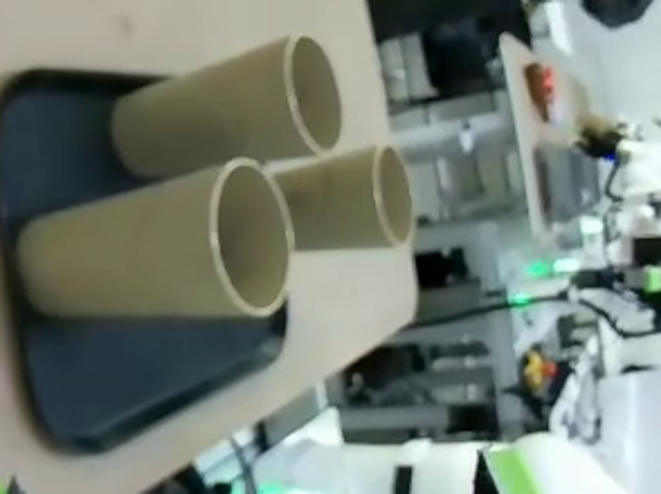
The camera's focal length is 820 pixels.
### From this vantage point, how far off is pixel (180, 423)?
around 62.6 centimeters

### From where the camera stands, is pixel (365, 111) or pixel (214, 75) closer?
pixel (214, 75)

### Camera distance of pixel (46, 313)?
around 49.0 centimeters

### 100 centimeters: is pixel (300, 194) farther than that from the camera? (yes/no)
no

